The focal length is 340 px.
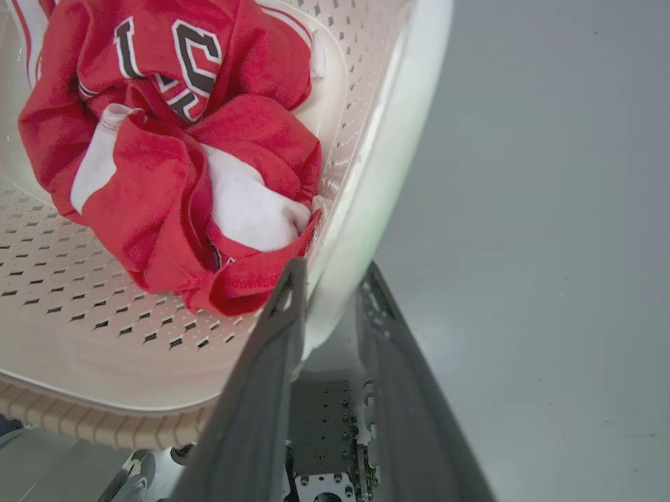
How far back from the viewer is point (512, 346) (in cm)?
41.4

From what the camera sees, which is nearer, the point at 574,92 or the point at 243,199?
the point at 243,199

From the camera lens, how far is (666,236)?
1.299 ft

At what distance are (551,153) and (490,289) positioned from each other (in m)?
0.167

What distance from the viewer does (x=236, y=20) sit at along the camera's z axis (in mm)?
191

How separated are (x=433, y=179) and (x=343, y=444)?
287 mm

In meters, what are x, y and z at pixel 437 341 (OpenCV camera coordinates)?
(0.121, 0.109, 0.414)

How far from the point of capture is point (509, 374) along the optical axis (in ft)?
1.375

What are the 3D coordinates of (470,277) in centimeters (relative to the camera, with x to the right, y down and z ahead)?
(15.6, 3.0, 40.3)

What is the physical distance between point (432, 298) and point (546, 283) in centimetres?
13.4

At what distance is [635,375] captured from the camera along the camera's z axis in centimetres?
41.7

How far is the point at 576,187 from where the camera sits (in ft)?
1.277

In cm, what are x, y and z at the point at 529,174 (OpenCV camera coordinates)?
(21.8, -8.6, 38.8)

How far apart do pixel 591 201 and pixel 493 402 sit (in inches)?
10.37

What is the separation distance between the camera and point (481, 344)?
1.357ft

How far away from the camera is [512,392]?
0.422 metres

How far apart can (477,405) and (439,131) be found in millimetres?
332

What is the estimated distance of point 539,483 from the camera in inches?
17.30

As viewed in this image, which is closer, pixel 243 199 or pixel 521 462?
pixel 243 199
